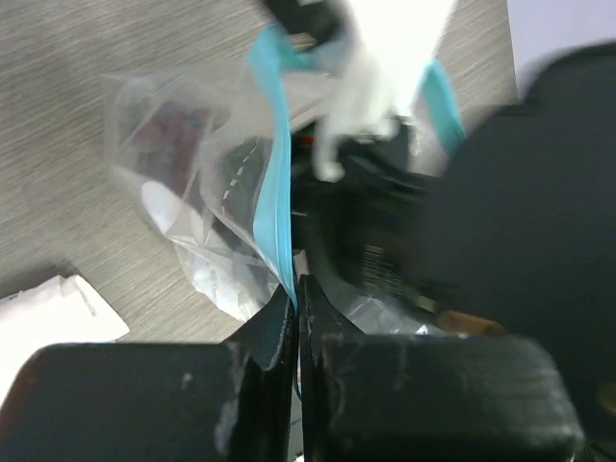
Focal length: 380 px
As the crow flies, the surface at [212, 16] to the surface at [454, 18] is 30 centimetres.
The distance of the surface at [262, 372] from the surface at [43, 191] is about 29 centimetres.
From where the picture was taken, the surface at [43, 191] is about 26 centimetres away.
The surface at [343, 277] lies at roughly 16 centimetres from the camera.
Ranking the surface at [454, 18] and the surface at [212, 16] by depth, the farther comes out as the surface at [454, 18].
